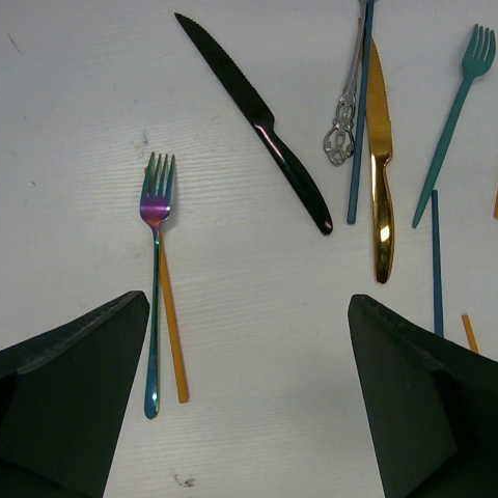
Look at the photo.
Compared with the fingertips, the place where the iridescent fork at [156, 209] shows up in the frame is higher.
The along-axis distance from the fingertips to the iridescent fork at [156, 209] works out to 142 mm.
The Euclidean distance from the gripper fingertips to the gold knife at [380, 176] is 219 mm.
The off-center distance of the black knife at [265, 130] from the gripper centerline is 7 mm right.
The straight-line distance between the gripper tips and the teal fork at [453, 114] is 275 mm.
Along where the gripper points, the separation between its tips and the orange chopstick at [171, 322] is 80 mm.
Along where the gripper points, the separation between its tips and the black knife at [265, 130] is 201 mm.
